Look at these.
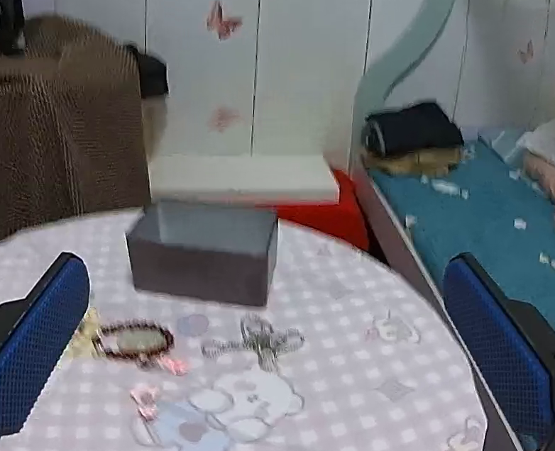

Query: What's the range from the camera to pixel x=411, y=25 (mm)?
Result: 1407
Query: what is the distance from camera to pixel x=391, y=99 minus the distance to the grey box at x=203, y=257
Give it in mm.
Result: 1130
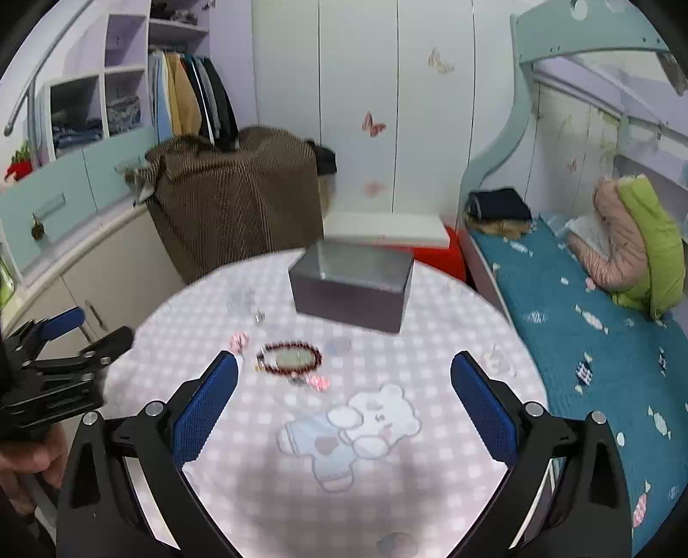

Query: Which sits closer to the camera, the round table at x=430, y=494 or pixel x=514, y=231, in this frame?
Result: round table at x=430, y=494
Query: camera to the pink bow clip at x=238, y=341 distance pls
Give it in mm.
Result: 319
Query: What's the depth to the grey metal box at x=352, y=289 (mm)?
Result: 300
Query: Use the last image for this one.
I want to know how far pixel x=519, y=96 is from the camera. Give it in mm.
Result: 907
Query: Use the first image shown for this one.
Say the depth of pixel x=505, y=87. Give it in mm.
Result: 1554
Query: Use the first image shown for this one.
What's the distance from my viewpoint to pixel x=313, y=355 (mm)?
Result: 387
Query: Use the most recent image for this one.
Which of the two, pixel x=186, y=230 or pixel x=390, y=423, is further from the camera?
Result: pixel x=186, y=230
